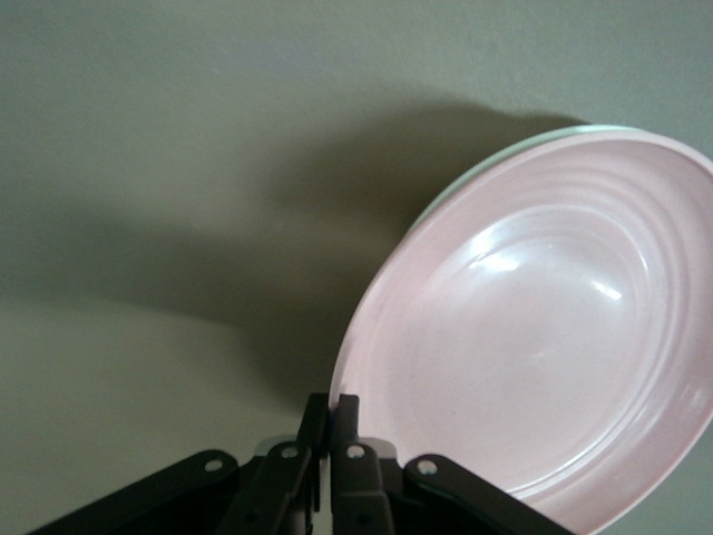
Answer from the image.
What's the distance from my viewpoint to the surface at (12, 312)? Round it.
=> Looks like 20 centimeters.
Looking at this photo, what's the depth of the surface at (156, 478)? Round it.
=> I'd estimate 11 centimeters.
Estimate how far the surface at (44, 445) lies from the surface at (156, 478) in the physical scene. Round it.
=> It's about 19 centimeters.
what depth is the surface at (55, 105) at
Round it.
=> Estimated at 17 centimeters.
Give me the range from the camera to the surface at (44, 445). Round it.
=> Roughly 24 centimeters.
